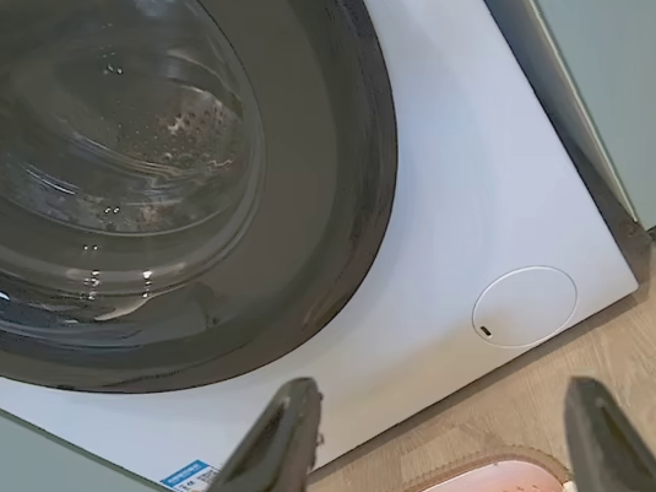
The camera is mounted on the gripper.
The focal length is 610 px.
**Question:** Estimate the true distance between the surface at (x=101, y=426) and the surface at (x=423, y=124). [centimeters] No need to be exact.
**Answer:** About 48 cm apart.

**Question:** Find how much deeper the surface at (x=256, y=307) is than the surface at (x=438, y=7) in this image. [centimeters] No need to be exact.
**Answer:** About 12 cm.

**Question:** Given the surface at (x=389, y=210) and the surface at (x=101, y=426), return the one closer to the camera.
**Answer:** Closer: the surface at (x=389, y=210)

